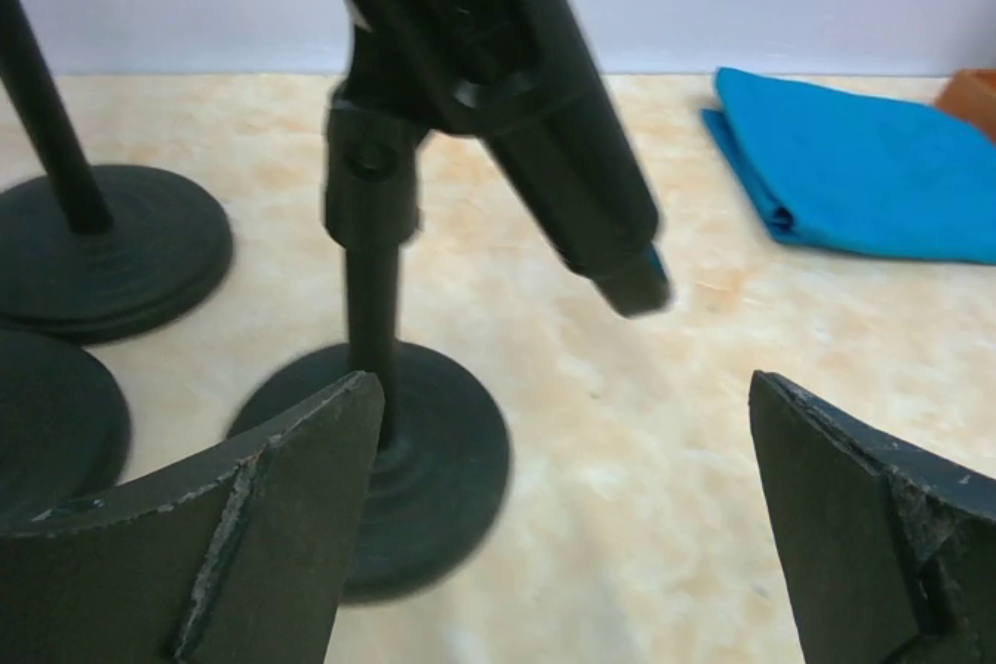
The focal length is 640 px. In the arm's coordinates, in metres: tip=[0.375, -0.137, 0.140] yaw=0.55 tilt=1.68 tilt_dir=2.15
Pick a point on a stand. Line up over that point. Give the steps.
Stand: at (92, 252)
Where the gripper would land: (500, 605)
Error right in the image ~ -0.197 m
Error up in the image ~ 0.128 m
Image right, in the arm's axes = (cos(yaw), sin(yaw)) = (cos(0.55), sin(0.55)) = (0.853, 0.523)
Image up, in the arm's axes = (-sin(yaw), cos(yaw)) = (-0.523, 0.853)
Move = error right * image right + error up * image up = -0.197 * (0.853, 0.523) + 0.128 * (-0.523, 0.853) = (-0.235, 0.006) m
Target = tip + move = (0.375, -0.137) + (-0.235, 0.006) = (0.140, -0.131) m
Length of the move = sqrt((-0.235)**2 + 0.006**2) = 0.235 m
Lined up already (within 0.02 m)? 0.235 >= 0.02, so no
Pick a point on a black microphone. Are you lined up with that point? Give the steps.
Black microphone: at (467, 11)
Where the gripper would land: (500, 605)
Error right in the image ~ -0.032 m
Error up in the image ~ 0.030 m
Image right, in the arm's axes = (cos(yaw), sin(yaw)) = (cos(0.55), sin(0.55)) = (0.853, 0.523)
Image up, in the arm's axes = (-sin(yaw), cos(yaw)) = (-0.523, 0.853)
Move = error right * image right + error up * image up = -0.032 * (0.853, 0.523) + 0.030 * (-0.523, 0.853) = (-0.043, 0.009) m
Target = tip + move = (0.375, -0.137) + (-0.043, 0.009) = (0.332, -0.128) m
Length of the move = sqrt((-0.043)**2 + 0.009**2) = 0.044 m
Lined up (within 0.02 m)? 0.044 >= 0.02, so no
